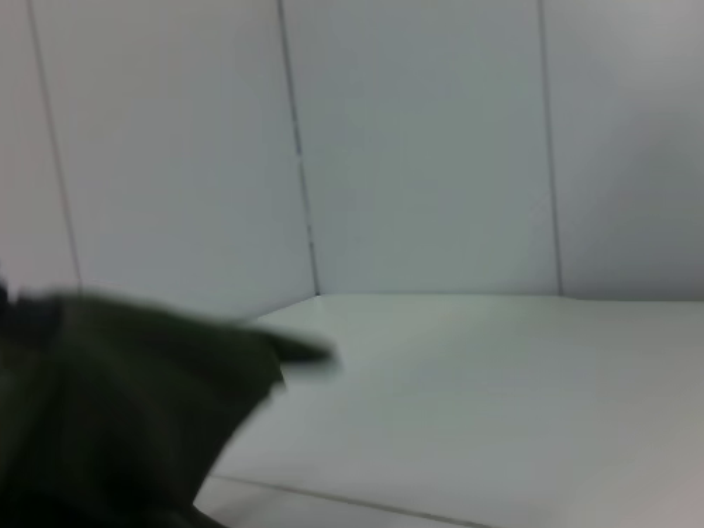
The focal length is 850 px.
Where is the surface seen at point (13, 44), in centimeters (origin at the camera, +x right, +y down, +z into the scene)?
(-38.3, -24.9, 97.6)

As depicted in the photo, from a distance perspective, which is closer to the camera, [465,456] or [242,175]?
[465,456]

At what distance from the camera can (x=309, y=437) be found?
2.394 ft

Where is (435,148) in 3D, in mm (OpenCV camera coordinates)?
(117, -162, 1190)

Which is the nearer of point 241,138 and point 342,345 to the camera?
point 342,345

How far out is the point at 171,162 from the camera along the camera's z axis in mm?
1147

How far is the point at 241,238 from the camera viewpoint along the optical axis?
1.247 metres

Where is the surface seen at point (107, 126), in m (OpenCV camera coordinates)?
(-0.305, -0.173, 1.073)

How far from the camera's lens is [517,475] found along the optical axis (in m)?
0.594

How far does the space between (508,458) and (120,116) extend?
0.696 metres

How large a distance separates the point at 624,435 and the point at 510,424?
0.093 m

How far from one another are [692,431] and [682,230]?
1.473ft

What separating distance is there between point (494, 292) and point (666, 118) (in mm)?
327

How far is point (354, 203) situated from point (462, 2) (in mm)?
336

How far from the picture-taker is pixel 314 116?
51.09 inches

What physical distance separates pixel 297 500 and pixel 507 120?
2.208ft

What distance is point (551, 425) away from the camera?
2.230 feet

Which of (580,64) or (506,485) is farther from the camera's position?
(580,64)

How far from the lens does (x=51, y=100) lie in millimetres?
1015

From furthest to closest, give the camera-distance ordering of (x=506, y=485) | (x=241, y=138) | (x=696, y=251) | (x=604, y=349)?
1. (x=241, y=138)
2. (x=696, y=251)
3. (x=604, y=349)
4. (x=506, y=485)

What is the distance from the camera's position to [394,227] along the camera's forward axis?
1.260 metres

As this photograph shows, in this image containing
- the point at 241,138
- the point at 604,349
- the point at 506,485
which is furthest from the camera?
the point at 241,138

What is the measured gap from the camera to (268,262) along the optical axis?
129.0 centimetres
